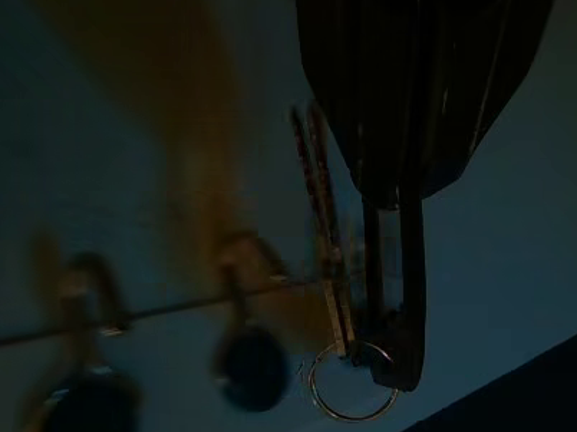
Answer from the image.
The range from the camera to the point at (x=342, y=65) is 8 cm.
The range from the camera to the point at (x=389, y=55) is 8 cm.
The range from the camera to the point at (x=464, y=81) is 8 cm.
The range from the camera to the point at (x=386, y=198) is 10 cm.
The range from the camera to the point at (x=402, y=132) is 8 cm.
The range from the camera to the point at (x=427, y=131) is 8 cm.
